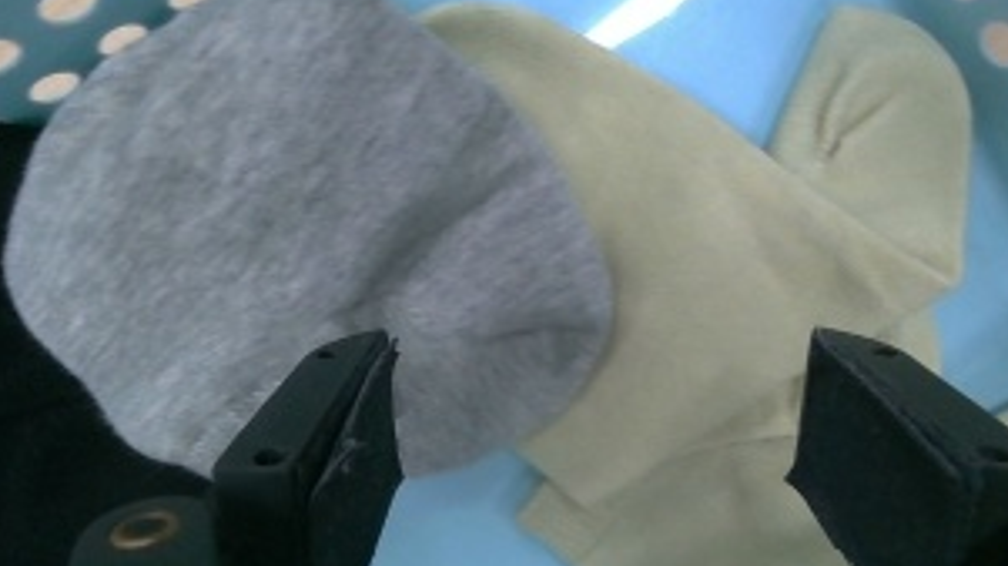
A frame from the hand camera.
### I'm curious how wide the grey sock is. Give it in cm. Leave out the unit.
8.1

